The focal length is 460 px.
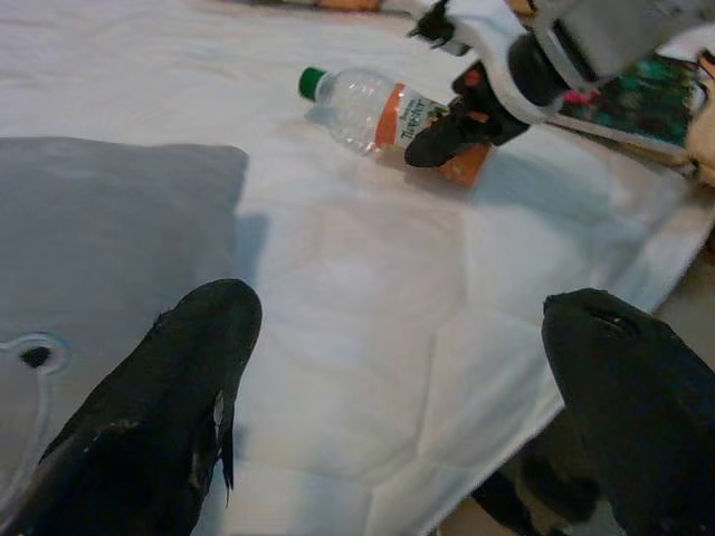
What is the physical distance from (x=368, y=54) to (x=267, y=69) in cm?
11.3

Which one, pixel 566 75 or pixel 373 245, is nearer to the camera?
pixel 566 75

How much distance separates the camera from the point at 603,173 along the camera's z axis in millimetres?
428

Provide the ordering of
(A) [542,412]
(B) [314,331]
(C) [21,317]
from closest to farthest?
1. (C) [21,317]
2. (B) [314,331]
3. (A) [542,412]

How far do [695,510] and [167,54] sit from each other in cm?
59.7

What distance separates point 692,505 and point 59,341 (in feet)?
0.68

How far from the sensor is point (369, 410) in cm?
30.2

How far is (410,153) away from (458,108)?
5.8 cm

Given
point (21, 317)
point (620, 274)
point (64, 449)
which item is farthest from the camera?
point (620, 274)

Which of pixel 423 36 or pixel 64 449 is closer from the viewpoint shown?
pixel 64 449

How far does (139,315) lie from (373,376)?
159 millimetres

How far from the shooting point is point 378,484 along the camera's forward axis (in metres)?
0.29

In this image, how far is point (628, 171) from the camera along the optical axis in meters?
0.44

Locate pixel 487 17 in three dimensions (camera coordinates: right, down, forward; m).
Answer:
(0.080, -0.158, 0.286)

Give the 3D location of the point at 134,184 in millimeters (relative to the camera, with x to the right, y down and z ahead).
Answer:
(-120, -45, 243)

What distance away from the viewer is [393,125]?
0.38 meters

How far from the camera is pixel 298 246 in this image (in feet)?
1.17

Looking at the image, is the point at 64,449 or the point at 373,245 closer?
the point at 64,449

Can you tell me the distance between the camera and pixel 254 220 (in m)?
0.37

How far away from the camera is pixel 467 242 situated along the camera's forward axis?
1.206ft

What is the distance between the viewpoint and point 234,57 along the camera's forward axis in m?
0.51

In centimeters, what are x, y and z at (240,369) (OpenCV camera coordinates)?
(-2.4, 2.0, 9.2)

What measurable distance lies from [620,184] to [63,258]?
44.4 centimetres
